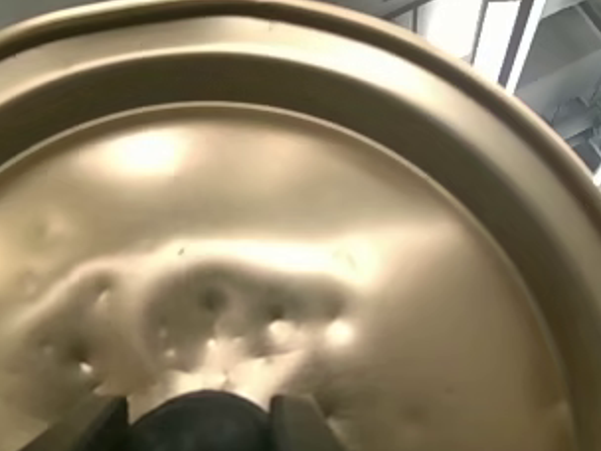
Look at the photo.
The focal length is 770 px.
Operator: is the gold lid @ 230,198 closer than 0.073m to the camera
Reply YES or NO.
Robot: NO
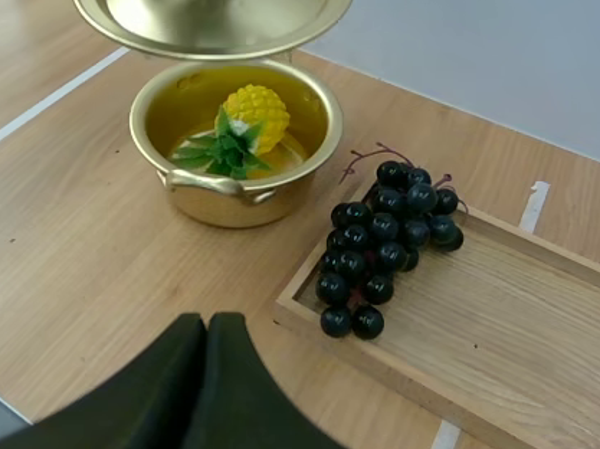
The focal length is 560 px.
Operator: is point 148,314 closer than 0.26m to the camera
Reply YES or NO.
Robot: NO
